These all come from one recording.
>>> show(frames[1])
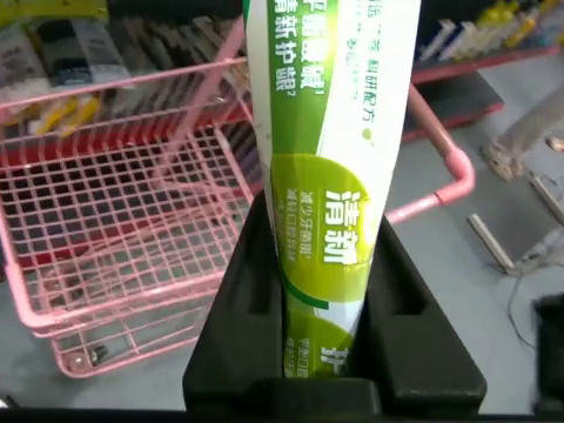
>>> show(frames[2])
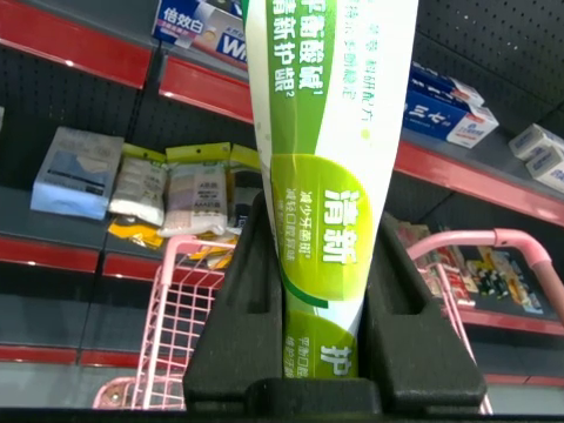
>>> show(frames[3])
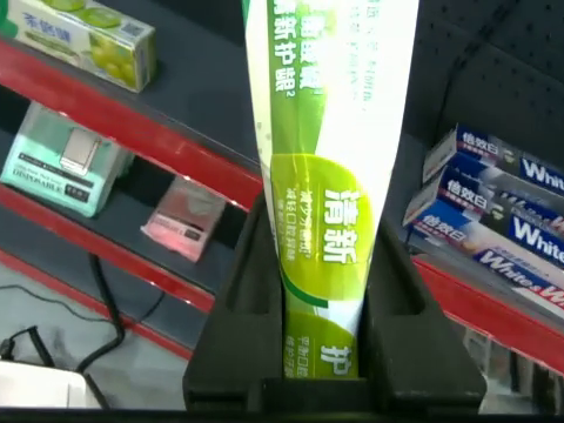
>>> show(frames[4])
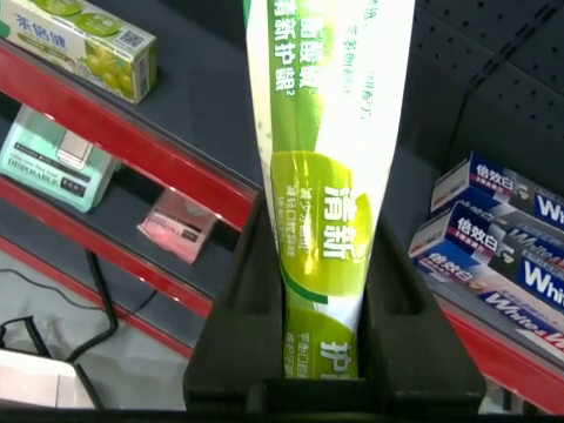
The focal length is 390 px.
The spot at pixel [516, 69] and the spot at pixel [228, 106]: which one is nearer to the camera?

the spot at pixel [228, 106]

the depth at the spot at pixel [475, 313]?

about 34 cm

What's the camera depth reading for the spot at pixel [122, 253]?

about 70 cm

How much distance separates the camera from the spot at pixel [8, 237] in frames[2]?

about 63 cm

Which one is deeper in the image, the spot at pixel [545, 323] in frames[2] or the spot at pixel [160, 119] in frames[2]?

the spot at pixel [545, 323] in frames[2]

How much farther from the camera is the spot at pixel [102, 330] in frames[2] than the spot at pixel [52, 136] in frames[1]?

24 cm

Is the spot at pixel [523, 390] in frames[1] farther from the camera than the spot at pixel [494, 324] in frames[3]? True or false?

true

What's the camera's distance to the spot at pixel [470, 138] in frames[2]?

about 61 cm

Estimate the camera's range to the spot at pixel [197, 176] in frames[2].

about 79 cm

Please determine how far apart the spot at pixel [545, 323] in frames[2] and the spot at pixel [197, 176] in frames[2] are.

about 117 cm

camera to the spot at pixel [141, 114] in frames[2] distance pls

about 80 cm

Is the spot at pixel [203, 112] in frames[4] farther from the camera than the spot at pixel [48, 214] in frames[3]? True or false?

false

